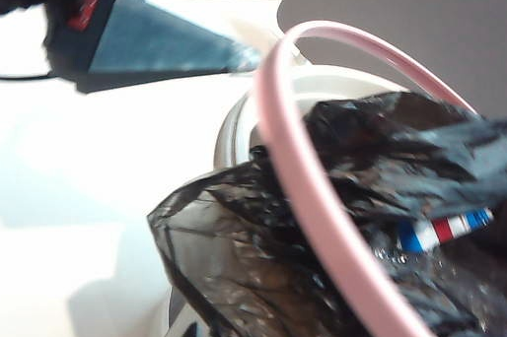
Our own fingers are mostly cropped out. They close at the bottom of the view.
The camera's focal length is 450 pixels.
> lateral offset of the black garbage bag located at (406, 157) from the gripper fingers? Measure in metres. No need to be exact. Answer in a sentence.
Measured left/right from the fingertips, the black garbage bag located at (406, 157) sits 0.07 m right.
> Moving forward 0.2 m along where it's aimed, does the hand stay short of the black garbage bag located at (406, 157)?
No.
